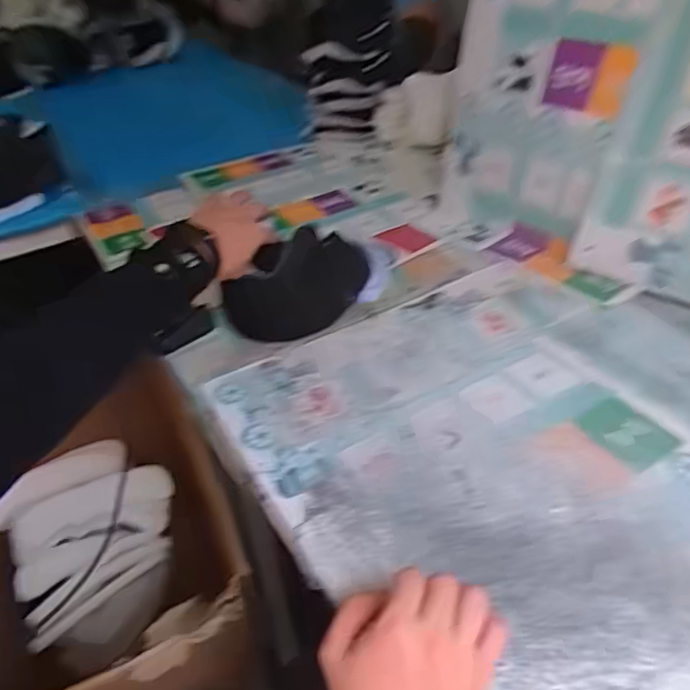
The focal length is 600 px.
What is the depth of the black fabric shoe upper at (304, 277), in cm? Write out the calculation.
Edges: (242, 336), (346, 240)
Real span ~ 18.1 cm
Span in the image = sqrt((346 - 242)**2 + (336 - 240)**2) = 142 px
Distance from the camera = focal length * real span / span in the image = 600 * 18.1 / 142 = 76.5 cm
